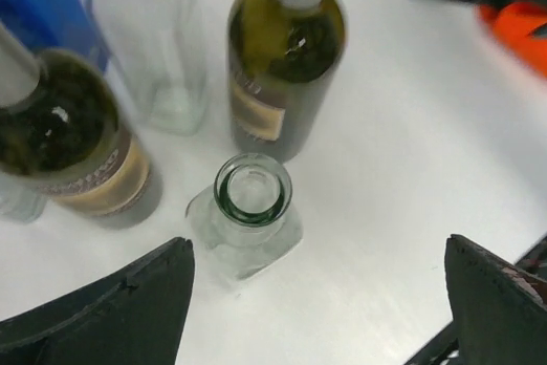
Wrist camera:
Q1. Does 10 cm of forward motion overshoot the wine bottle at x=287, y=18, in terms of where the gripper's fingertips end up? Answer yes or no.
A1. No.

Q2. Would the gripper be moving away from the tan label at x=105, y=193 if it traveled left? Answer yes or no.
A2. No.

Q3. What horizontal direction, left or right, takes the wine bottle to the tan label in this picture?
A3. left

